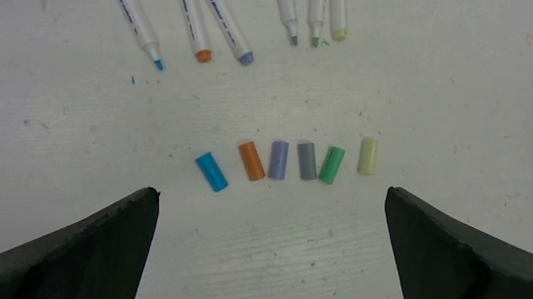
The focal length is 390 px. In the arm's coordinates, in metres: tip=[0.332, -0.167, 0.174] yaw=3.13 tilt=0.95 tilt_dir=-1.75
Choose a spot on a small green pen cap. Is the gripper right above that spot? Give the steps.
Small green pen cap: pixel (329, 169)
Spot straight below the gripper: (236, 178)
Offset right in the picture ≈ 0.077 m
Offset up in the picture ≈ 0.008 m
Picture right, in the arm's axes = (cos(yaw), sin(yaw)) = (cos(3.13), sin(3.13)) = (-1.000, 0.012)
Picture up, in the arm's axes = (-sin(yaw), cos(yaw)) = (-0.012, -1.000)
Move = offset right × picture right + offset up × picture up = 0.077 × (-1.000, 0.012) + 0.008 × (-0.012, -1.000) = (-0.077, -0.007) m
New position = tip + move = (0.332, -0.167) + (-0.077, -0.007) = (0.255, -0.174) m
Length of the move = √((-0.077)² + (-0.007)²) = 0.077 m
Lined up (within 0.02 m)? 0.077 ≥ 0.02, so no
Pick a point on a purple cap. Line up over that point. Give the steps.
Purple cap: pixel (279, 147)
Spot straight below the gripper: (236, 178)
Offset right in the picture ≈ 0.034 m
Offset up in the picture ≈ 0.025 m
Picture right, in the arm's axes = (cos(yaw), sin(yaw)) = (cos(3.13), sin(3.13)) = (-1.000, 0.012)
Picture up, in the arm's axes = (-sin(yaw), cos(yaw)) = (-0.012, -1.000)
Move = offset right × picture right + offset up × picture up = 0.034 × (-1.000, 0.012) + 0.025 × (-0.012, -1.000) = (-0.034, -0.025) m
New position = tip + move = (0.332, -0.167) + (-0.034, -0.025) = (0.298, -0.192) m
Length of the move = √((-0.034)² + (-0.025)²) = 0.042 m
Lined up to begin with (within 0.02 m)? 0.042 ≥ 0.02, so no
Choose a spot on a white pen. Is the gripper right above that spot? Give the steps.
White pen: pixel (228, 26)
Spot straight below the gripper: (236, 178)
Offset right in the picture ≈ -0.008 m
Offset up in the picture ≈ 0.121 m
Picture right, in the arm's axes = (cos(yaw), sin(yaw)) = (cos(3.13), sin(3.13)) = (-1.000, 0.012)
Picture up, in the arm's axes = (-sin(yaw), cos(yaw)) = (-0.012, -1.000)
Move = offset right × picture right + offset up × picture up = -0.008 × (-1.000, 0.012) + 0.121 × (-0.012, -1.000) = (0.007, -0.121) m
New position = tip + move = (0.332, -0.167) + (0.007, -0.121) = (0.339, -0.288) m
Length of the move = √(0.007² + (-0.121)²) = 0.121 m
Lined up (within 0.02 m)? 0.121 ≥ 0.02, so no
